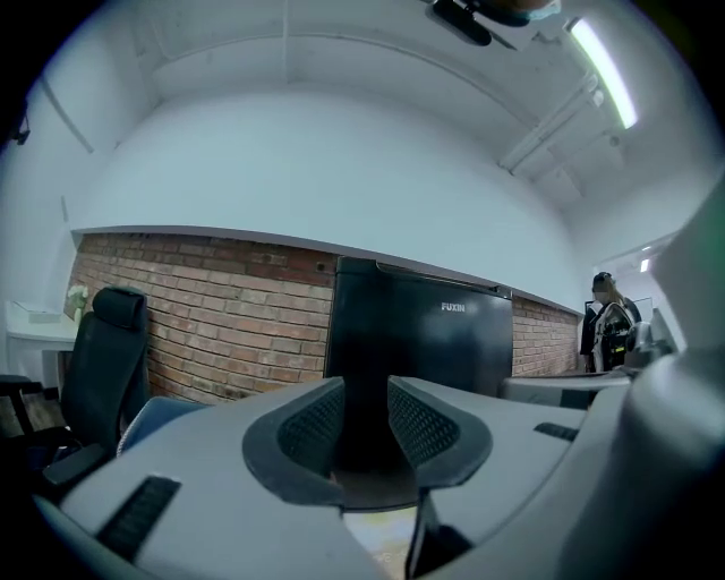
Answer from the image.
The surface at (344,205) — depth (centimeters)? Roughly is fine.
roughly 70 cm
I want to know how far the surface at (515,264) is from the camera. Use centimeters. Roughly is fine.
roughly 94 cm
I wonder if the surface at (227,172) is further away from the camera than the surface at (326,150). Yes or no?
no
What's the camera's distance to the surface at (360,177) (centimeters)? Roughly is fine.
roughly 76 cm
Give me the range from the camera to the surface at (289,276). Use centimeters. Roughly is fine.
roughly 71 cm
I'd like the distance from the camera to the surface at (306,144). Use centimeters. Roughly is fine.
roughly 73 cm
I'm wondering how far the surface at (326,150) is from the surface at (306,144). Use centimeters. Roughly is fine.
roughly 12 cm
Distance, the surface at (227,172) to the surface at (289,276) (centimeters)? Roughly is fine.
roughly 63 cm
